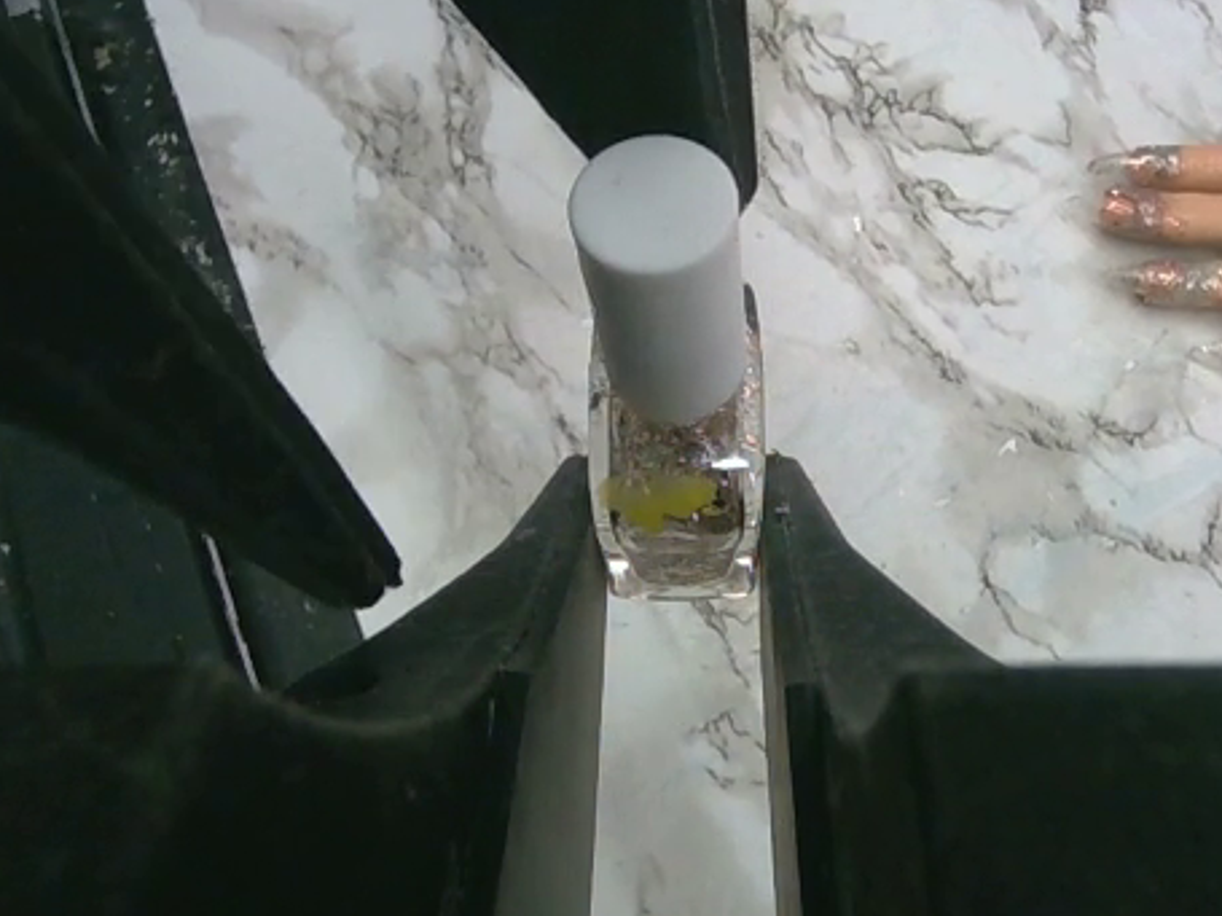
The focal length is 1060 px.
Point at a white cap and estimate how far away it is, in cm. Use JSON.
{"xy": [653, 210], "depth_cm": 9.6}
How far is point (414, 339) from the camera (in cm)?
29.7
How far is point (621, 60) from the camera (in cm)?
9.6
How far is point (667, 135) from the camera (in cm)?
10.1
